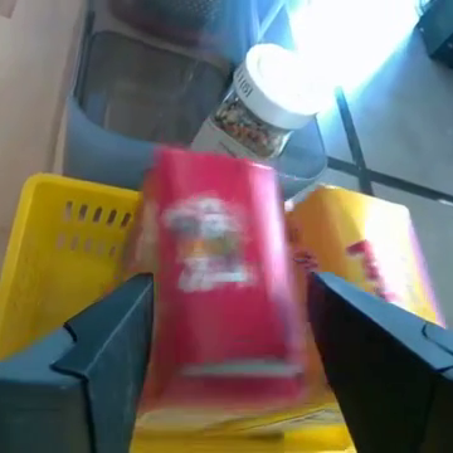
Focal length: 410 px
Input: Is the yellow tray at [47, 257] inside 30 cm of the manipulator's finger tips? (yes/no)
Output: Yes
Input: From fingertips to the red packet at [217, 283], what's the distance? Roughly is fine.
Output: Close to 1 cm.
